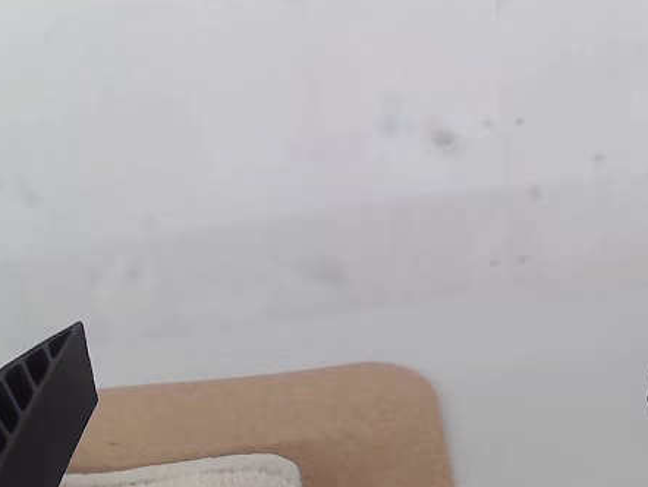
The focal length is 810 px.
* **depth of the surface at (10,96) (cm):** 68.9
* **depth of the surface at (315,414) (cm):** 42.6
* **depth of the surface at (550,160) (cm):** 72.1
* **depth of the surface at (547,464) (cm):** 37.0
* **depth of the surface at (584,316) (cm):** 46.5
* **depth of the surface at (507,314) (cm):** 48.0
